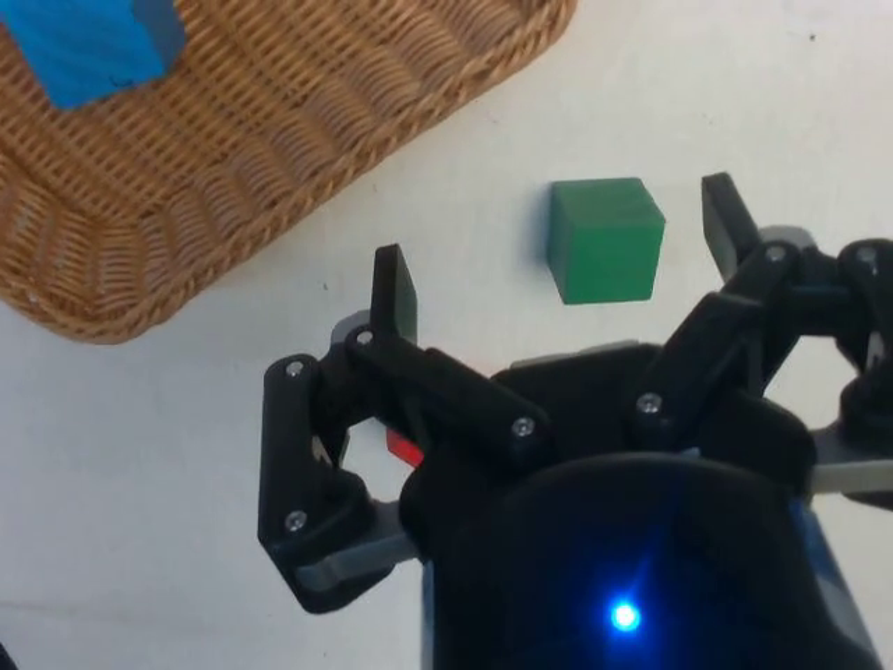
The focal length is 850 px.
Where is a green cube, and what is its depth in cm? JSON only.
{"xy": [604, 240], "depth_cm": 43.1}
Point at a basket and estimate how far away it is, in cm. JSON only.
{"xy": [279, 154], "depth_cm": 40.0}
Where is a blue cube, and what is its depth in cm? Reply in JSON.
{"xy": [91, 43], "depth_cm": 32.9}
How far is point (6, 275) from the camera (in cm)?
39.2
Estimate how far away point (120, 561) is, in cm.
61.5
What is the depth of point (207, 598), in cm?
65.0
